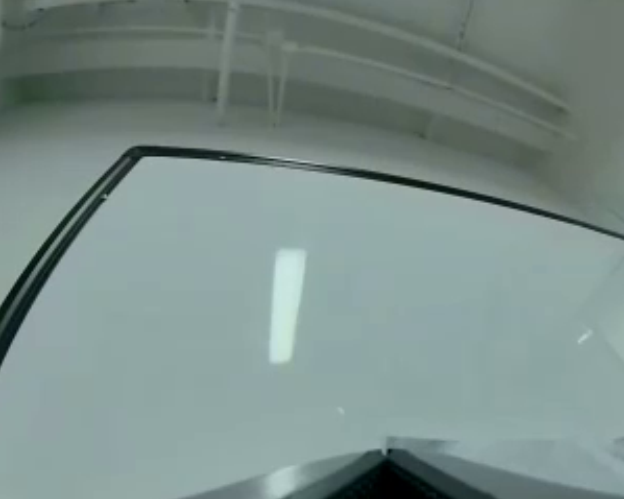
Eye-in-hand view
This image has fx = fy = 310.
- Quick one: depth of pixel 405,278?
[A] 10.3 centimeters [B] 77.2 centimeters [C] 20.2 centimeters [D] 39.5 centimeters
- [C] 20.2 centimeters
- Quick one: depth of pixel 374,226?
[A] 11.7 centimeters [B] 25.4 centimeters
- [B] 25.4 centimeters
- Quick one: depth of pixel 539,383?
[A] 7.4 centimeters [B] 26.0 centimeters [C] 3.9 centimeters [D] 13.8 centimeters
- [D] 13.8 centimeters
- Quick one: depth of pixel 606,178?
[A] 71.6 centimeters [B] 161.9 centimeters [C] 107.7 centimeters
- [B] 161.9 centimeters
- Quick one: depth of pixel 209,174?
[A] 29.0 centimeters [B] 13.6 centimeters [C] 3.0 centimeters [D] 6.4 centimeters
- [A] 29.0 centimeters
